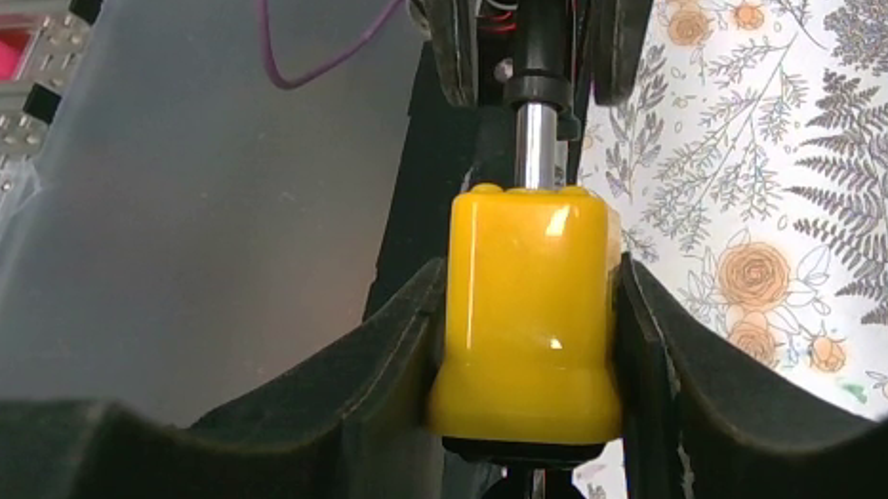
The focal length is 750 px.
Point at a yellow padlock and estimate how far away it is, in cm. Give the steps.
Location: (524, 376)
Edges: (524, 440), (530, 190)
Size in the image = √((530 − 524)² + (440 − 190)²) = 250 px
Real size ≈ 3.4 cm
Distance = focal length × real size ÷ size in the image = 750 × 3.4 ÷ 250 = 10.2 cm
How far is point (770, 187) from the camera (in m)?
0.440
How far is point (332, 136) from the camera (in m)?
0.565
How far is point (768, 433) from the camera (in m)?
0.066
